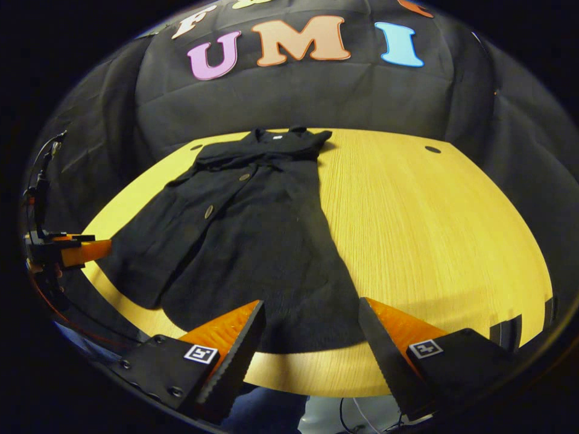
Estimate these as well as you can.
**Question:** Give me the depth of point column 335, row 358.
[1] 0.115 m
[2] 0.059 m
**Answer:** [1] 0.115 m

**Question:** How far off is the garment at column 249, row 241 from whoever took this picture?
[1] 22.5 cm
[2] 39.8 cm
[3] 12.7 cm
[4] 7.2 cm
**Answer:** [1] 22.5 cm

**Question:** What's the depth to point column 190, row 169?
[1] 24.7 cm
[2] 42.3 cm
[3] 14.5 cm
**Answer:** [2] 42.3 cm

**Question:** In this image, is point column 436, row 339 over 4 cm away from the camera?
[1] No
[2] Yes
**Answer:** [2] Yes

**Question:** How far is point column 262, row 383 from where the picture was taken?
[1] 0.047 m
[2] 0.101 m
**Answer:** [2] 0.101 m

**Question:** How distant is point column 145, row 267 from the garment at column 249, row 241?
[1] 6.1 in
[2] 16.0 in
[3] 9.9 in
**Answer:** [1] 6.1 in

